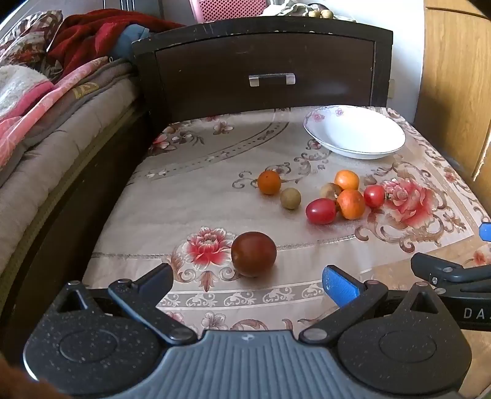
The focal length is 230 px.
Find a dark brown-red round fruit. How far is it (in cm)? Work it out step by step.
Pixel: (253, 249)
Edge pixels: (231, 254), (276, 254)
Size in the image = 276 - 231 = 45 px
Physical size ~ 4.1 cm
Distance = focal length * physical size / size in the image = 230 * 4.1 / 45 = 21.0 cm
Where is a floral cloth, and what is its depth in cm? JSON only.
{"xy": [193, 194], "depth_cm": 30.9}
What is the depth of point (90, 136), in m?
0.280
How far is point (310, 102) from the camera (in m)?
0.435
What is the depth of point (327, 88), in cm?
41.1
